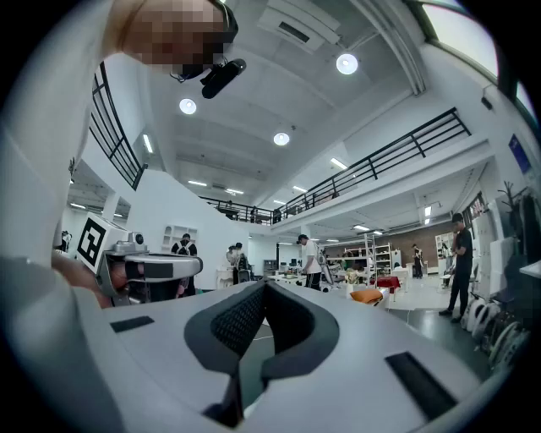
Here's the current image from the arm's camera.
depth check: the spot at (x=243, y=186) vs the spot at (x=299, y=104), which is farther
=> the spot at (x=243, y=186)
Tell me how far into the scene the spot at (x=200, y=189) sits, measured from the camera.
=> 7.97 m
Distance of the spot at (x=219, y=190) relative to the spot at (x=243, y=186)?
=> 1.80 m
